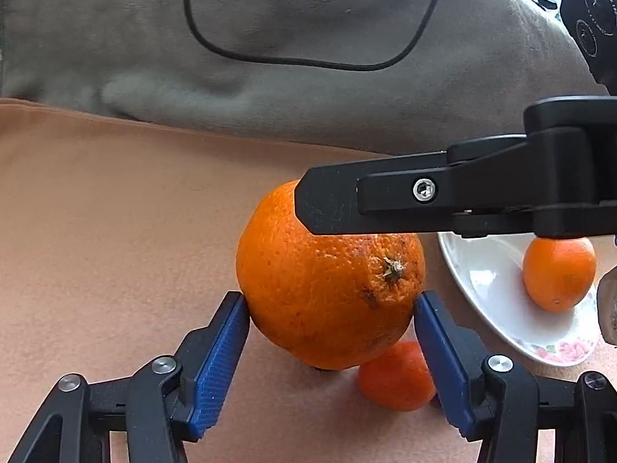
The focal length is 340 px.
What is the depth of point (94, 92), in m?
0.21
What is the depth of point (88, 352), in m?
0.12
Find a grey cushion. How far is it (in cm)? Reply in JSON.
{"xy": [255, 5], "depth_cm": 18.0}
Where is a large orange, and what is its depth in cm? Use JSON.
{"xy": [330, 278], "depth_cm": 10.0}
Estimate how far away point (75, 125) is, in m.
0.20
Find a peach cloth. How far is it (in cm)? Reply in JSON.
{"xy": [60, 228], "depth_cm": 15.7}
